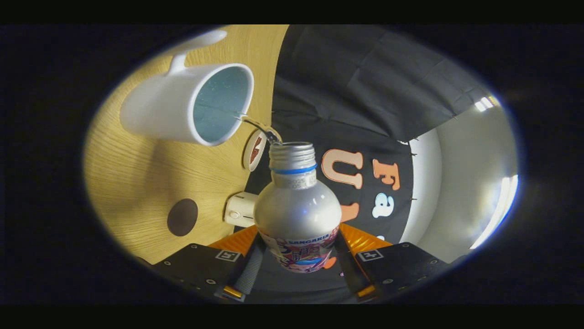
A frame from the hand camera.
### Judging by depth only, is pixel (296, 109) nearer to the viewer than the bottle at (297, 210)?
Nope.

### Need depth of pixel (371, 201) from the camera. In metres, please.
0.81m.

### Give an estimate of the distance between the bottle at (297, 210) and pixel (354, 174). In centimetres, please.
That's roughly 79cm.

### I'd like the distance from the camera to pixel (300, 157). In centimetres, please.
9cm from the camera.

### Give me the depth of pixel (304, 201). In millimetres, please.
That's 91mm.

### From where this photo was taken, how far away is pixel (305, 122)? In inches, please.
About 31in from the camera.

